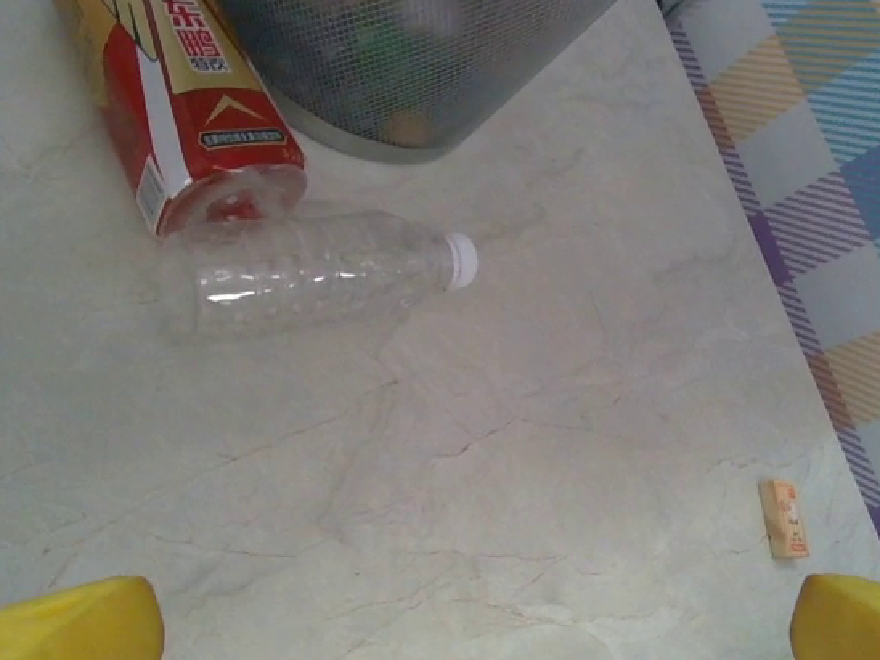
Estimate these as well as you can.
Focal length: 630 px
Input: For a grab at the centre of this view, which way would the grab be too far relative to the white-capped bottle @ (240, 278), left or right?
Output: right
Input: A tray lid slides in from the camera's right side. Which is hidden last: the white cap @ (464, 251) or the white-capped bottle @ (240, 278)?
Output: the white-capped bottle
